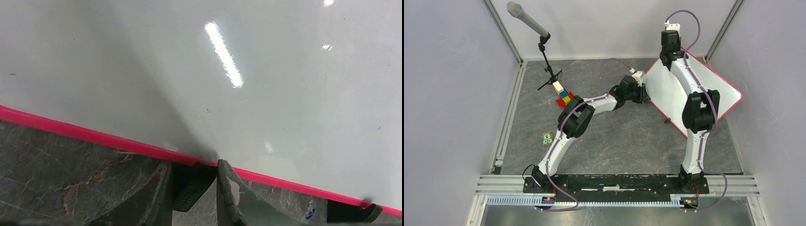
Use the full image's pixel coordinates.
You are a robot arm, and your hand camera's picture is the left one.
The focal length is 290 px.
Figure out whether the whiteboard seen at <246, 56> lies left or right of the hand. Relative to my fingers, the whiteboard seen at <246, 56> is on my right.
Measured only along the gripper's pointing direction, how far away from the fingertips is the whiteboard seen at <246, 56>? The forward offset of the whiteboard seen at <246, 56> from the gripper's fingertips along the approach axis is 4.9 centimetres.
